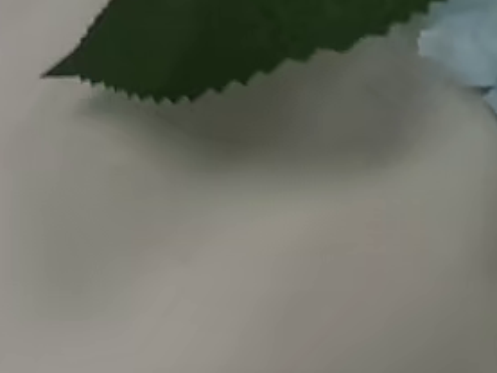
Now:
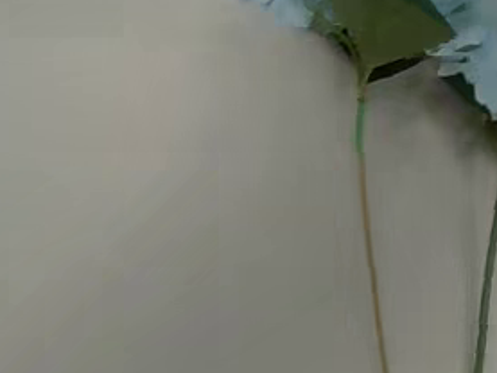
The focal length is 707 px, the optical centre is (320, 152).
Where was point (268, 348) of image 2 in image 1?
out of view
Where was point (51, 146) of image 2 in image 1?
out of view
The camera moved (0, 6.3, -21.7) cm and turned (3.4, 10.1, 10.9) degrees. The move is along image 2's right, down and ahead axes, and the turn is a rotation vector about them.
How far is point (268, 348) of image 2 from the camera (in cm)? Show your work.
Same point in image 1: out of view, so can't triangulate
Depth by eye ≈ 38.8 cm
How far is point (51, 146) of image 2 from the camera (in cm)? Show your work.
Same point in image 1: out of view, so can't triangulate
Depth by eye ≈ 36.0 cm
